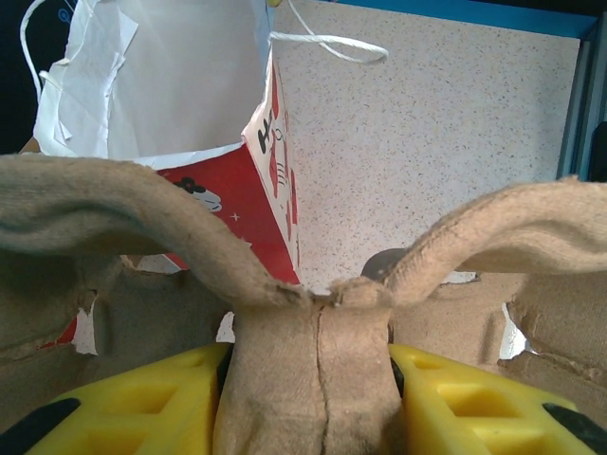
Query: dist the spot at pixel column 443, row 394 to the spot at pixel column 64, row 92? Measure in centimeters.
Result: 26.5
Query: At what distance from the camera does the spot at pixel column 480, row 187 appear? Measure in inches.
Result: 17.4
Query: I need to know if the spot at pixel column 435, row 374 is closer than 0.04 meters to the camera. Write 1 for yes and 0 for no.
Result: 0
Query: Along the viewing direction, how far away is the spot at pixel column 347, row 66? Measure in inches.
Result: 21.9
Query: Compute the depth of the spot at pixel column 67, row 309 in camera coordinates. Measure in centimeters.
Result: 10.1
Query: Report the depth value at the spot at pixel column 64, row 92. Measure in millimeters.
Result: 229
